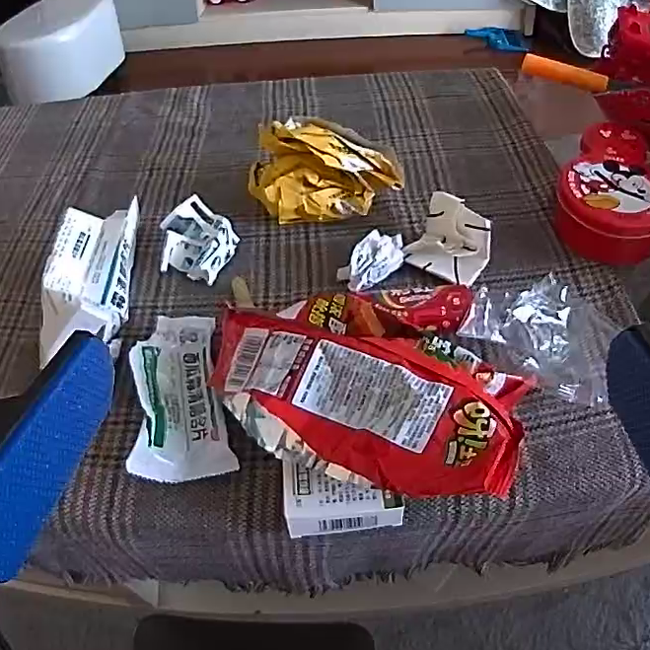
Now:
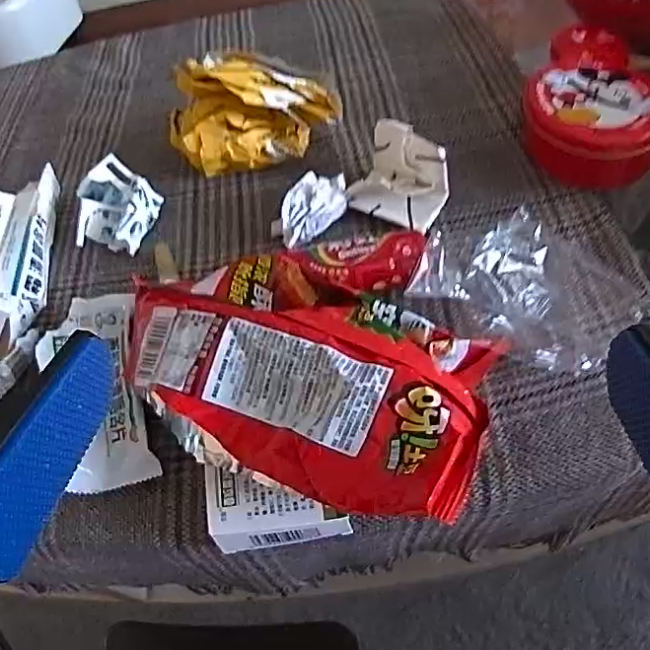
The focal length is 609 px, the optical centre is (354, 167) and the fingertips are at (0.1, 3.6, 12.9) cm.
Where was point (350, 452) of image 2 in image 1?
[416, 449]
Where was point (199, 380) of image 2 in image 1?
[291, 388]
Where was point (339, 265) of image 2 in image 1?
[400, 308]
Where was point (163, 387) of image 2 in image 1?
[258, 391]
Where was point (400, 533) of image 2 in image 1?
[437, 530]
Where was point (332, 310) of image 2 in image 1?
[402, 340]
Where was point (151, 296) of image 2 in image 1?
[240, 319]
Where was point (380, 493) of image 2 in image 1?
[440, 481]
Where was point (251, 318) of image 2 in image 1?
[338, 341]
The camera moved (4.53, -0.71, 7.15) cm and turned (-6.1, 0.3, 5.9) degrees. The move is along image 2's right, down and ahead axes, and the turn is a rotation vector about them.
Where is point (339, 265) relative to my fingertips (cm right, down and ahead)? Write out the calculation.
Same point in image 1: (400, 308)
Lens distortion: small
With the camera's turn undone = (400, 308) rotated by (6.1, -0.3, -5.9) degrees = (407, 236)
Parallax in x = 407 − 339 = 68 px
Pixels from centre = 407 − 354 = 53 px
Depth = (focal length × move right − pixels from centre × move ahead) / parallax = (609 × 4.53 − 53 × 7.15) / 68 = (2758.77 − 378.95) / 68 = 2379.82 / 68 = 35.0 cm
Right of the camera = (x − centre x) × depth / focal length = (339 − 354) × 35.0 / 609 = -0.9 cm
Down from the camera = (y − centre y) × depth / focal length = (265 − 167) × 35.0 / 609 = 5.6 cm
From the fingertips = (right, down, depth) − fingertips = (-0.9, 5.6, 35.0) − (0.1, 3.6, 12.9) = (-1.0, 2.0, 22.1) cm
Between the fingers? no
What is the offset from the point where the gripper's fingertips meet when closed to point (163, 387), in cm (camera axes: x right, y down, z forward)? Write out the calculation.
Same point in image 1: (258, 391)
Lens distortion: too large to triangulate
Depth by eye ≈ 26.1 cm
Right of the camera ≈ -8.9 cm
Down from the camera ≈ 10.2 cm
From the fingertips = (right, down, depth) − fingertips = (-8.9, 10.2, 26.1) − (0.1, 3.6, 12.9) = (-9.0, 6.6, 13.2) cm
Between the fingers? no
